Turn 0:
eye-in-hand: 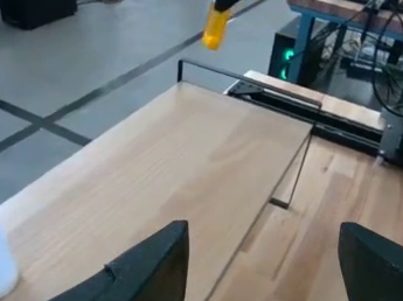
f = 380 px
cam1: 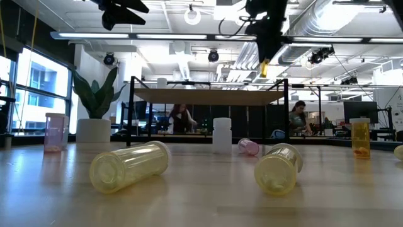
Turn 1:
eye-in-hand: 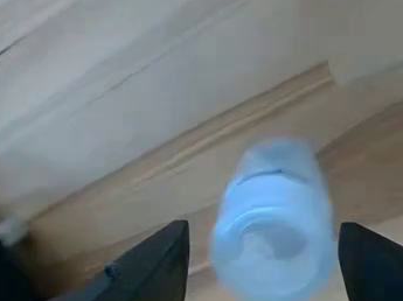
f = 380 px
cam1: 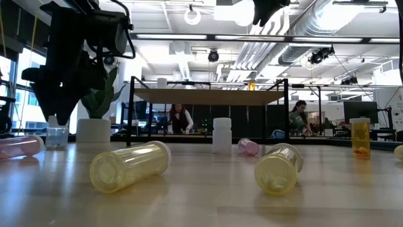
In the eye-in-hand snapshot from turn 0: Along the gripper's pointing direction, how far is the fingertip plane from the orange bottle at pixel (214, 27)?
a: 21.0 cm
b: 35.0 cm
b
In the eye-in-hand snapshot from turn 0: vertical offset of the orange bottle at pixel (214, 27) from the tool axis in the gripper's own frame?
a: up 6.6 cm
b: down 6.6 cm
a
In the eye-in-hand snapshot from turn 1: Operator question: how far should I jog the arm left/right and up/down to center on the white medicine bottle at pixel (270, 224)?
left 0.1 cm, then up 0.9 cm
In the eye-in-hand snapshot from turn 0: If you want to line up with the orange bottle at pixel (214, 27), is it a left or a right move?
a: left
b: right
a
